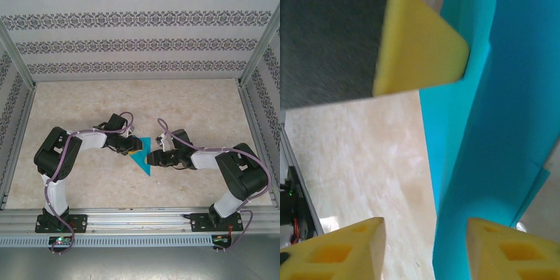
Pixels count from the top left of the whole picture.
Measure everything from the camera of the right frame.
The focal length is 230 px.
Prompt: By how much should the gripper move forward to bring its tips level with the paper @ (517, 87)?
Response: 2.5 centimetres

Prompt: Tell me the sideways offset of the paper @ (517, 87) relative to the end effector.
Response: 3.7 centimetres to the right

